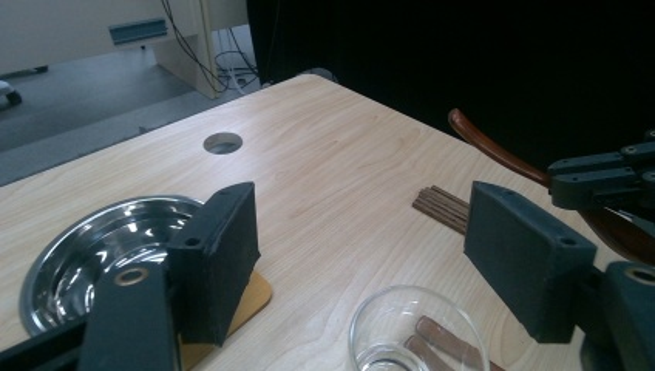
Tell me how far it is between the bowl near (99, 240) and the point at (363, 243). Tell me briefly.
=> Just about 0.227 meters.
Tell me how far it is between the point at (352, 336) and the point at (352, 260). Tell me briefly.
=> Just about 0.138 meters.
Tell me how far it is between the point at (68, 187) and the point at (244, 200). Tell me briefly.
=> Just about 0.367 meters.
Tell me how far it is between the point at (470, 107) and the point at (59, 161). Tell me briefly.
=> Just about 1.526 meters.
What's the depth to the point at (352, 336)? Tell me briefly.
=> Roughly 0.177 meters.
